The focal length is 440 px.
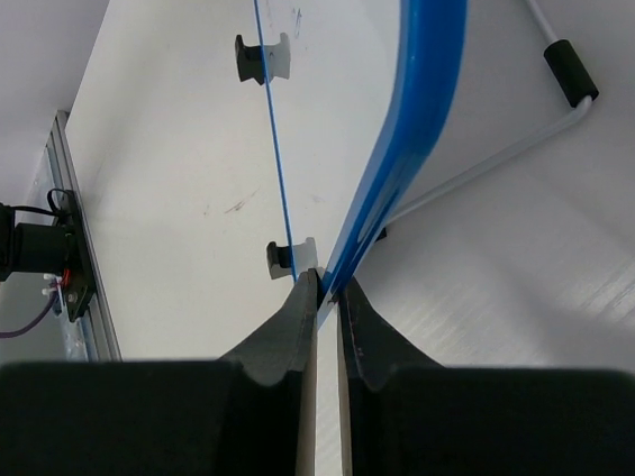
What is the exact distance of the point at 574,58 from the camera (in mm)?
163

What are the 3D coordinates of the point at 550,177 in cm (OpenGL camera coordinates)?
(9.3, 2.4, -17.1)

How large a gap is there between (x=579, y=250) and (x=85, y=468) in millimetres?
175

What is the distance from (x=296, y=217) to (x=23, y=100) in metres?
0.679

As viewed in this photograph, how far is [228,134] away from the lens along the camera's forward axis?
0.355 meters

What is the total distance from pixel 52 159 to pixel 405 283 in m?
0.725

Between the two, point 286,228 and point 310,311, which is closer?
point 310,311

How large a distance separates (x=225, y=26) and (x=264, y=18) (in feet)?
0.184

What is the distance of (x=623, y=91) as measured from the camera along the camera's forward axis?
15.6cm

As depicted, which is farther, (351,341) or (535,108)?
(535,108)

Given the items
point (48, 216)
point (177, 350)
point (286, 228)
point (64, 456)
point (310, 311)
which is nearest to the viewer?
point (64, 456)

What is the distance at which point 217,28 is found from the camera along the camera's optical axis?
392mm

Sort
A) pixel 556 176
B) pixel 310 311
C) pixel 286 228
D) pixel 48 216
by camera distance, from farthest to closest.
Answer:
pixel 48 216 > pixel 286 228 > pixel 556 176 > pixel 310 311

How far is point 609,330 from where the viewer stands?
0.152 metres

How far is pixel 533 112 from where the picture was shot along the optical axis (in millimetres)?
177

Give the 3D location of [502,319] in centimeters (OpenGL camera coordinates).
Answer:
(7.7, -3.4, -17.9)

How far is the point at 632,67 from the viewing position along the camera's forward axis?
15.4 cm

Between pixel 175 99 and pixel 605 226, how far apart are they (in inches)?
15.53

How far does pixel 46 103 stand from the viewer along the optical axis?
29.35 inches

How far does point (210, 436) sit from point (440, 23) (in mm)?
75

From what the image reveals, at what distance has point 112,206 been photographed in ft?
1.726

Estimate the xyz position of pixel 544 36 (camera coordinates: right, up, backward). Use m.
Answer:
(0.094, 0.083, -0.176)
